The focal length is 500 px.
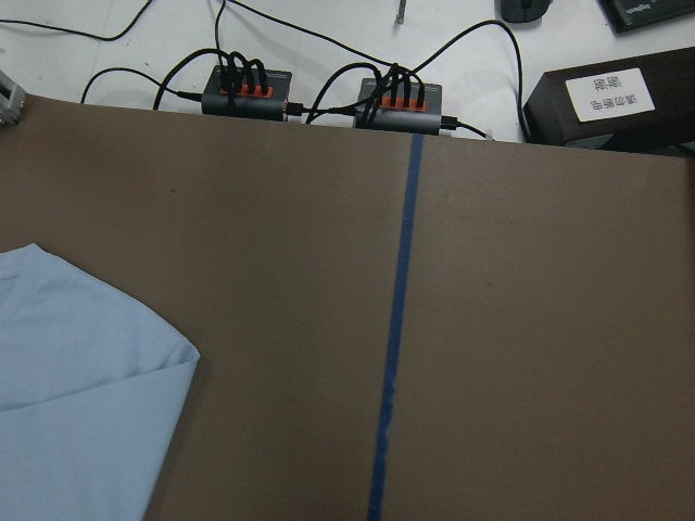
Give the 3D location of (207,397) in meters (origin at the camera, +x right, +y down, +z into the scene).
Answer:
(-0.116, 0.115, 0.415)

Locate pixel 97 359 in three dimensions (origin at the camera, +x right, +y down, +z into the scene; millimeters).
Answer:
(-212, 85, 423)

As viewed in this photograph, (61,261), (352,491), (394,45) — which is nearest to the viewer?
(352,491)

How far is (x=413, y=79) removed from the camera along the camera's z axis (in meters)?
0.578

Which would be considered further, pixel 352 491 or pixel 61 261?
pixel 61 261

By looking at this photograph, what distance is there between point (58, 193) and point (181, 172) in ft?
0.376

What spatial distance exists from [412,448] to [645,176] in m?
0.321

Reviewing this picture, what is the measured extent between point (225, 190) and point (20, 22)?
42.6 centimetres

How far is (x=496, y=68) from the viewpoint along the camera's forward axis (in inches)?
23.62

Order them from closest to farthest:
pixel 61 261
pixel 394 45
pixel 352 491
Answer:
pixel 352 491, pixel 61 261, pixel 394 45

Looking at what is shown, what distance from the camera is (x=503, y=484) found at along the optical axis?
0.394 meters

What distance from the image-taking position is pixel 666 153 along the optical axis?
1.849ft

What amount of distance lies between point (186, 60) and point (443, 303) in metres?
0.349

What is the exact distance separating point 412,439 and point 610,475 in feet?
0.519

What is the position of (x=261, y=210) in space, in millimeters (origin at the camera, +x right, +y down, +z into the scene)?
(-79, -44, 454)

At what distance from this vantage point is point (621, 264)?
0.437 m

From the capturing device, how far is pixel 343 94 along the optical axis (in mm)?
594

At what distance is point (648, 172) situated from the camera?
457 mm

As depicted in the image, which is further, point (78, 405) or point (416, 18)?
point (416, 18)

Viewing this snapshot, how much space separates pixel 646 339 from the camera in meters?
0.421

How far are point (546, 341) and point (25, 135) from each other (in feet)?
1.677

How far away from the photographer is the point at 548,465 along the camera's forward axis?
39.7cm

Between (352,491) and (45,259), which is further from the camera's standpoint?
(45,259)
